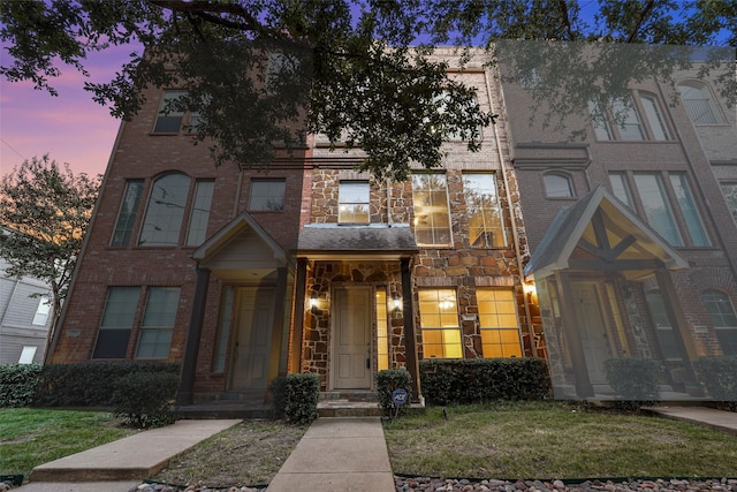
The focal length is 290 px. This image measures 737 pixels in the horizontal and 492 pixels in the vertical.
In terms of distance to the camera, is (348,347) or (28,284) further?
(28,284)

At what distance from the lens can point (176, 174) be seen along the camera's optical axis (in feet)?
24.4

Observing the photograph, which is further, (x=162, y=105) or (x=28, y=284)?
(x=28, y=284)

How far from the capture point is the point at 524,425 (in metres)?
3.96

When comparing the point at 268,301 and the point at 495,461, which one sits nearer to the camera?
the point at 495,461

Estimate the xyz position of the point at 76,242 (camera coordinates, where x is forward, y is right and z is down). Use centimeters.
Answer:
(884, -890, -11)

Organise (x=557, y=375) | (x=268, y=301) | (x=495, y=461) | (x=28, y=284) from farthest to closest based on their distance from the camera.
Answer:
(x=28, y=284) → (x=268, y=301) → (x=557, y=375) → (x=495, y=461)

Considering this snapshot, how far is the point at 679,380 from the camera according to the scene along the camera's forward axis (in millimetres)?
4141

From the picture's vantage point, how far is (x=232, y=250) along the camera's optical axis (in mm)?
6293

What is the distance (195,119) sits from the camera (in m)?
5.99

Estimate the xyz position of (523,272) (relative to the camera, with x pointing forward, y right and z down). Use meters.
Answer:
(7.04, 3.76, 0.64)

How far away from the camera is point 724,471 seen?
246 cm

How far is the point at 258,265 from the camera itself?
20.5 ft

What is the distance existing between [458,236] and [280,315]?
4.77 meters

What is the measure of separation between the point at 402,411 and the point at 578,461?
2826mm

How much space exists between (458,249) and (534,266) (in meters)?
1.80

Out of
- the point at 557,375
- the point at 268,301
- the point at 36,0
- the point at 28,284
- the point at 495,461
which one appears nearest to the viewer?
the point at 495,461

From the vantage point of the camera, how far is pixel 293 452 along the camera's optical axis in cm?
316

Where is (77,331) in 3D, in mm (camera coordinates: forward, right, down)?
(6473, -6490, 1902)

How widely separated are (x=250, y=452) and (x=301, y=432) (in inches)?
40.6

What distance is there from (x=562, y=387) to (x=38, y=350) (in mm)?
15577

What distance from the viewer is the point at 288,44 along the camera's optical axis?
452cm

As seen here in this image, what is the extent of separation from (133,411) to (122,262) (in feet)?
13.2
